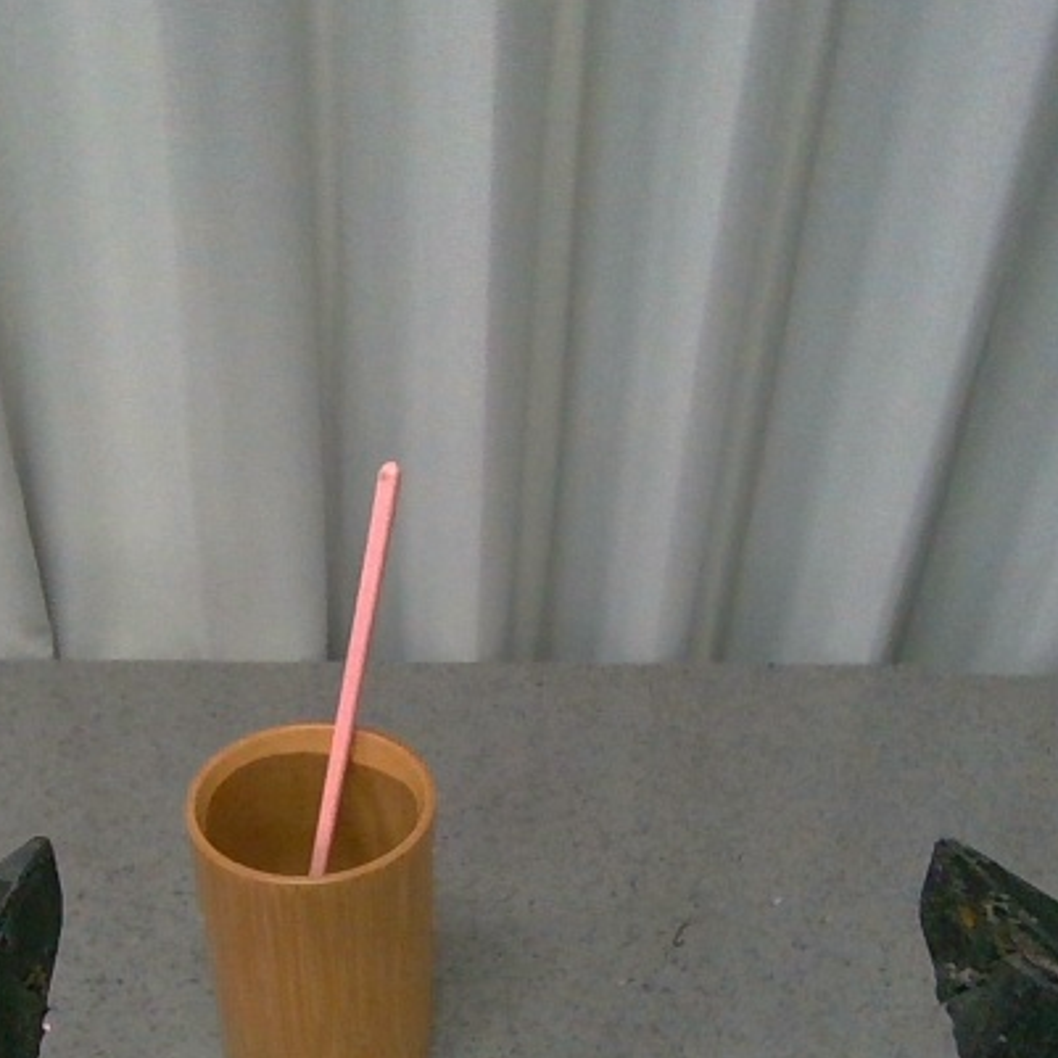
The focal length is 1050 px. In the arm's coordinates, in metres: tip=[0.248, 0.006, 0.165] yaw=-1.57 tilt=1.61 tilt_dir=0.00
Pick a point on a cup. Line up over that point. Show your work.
Cup: at (323, 961)
Where the gripper would land: below the picture
Gap right in the picture ≈ -0.032 m
Gap up in the picture ≈ 0.165 m
Picture right, in the arm's axes = (cos(yaw), sin(yaw)) = (cos(-1.57), sin(-1.57)) = (0.001, -1.000)
Picture up, in the arm's axes = (-sin(yaw), cos(yaw)) = (1.000, 0.001)
Move = gap right · picture right + gap up · picture up = -0.032 · (0.001, -1.000) + 0.165 · (1.000, 0.001) = (0.165, 0.032) m
Target = tip + move = (0.248, 0.006) + (0.165, 0.032) = (0.413, 0.038) m
Length of the move = √(0.165² + 0.032²) = 0.168 m
Lined up before moving (within 0.02 m)? 0.168 ≥ 0.02, so no
